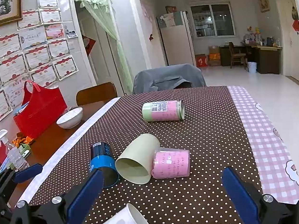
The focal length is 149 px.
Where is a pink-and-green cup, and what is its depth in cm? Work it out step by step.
Location: (163, 111)
Edges: (142, 112), (184, 110)
Size in the image = √((184 - 142)² + (112 - 110)²) = 42 px
Actual size ≈ 14.0 cm
Distance = focal length × actual size / size in the image = 149 × 14.0 / 42 = 49.7 cm
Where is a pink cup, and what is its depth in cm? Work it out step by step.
Location: (171, 163)
Edges: (153, 163), (189, 163)
Size in the image = 189 - 153 = 36 px
Actual size ≈ 6.9 cm
Distance = focal length × actual size / size in the image = 149 × 6.9 / 36 = 28.6 cm
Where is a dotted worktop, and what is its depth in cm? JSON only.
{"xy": [186, 206], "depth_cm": 23.8}
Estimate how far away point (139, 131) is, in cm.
48.7
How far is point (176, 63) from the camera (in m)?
3.727
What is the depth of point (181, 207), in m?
0.239
